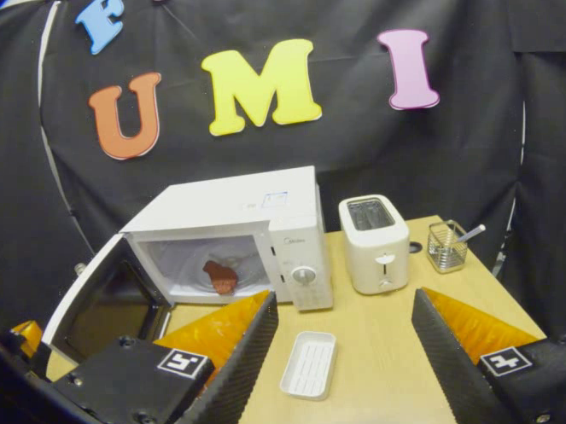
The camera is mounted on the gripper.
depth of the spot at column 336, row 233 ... 0.821 meters
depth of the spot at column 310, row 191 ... 0.540 meters
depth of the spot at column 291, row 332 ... 0.501 meters
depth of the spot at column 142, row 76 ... 0.706 meters
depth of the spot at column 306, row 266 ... 0.467 meters
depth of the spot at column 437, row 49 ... 0.605 meters
